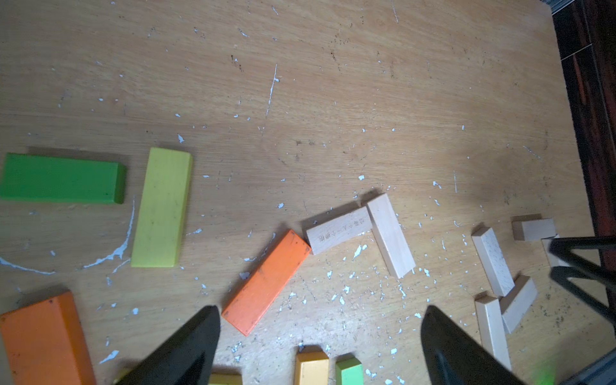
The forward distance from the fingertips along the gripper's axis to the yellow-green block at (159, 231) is 0.08 metres.
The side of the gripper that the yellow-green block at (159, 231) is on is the left.
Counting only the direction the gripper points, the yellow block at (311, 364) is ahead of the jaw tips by 0.05 metres.
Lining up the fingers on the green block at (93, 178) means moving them 0.17 metres left and 0.03 metres up.
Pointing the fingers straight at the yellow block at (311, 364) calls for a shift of 0.00 metres left and 0.13 metres down.
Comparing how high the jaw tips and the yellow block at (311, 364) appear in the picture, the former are higher.
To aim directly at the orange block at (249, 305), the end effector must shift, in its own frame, down.
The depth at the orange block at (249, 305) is 0.19 metres.
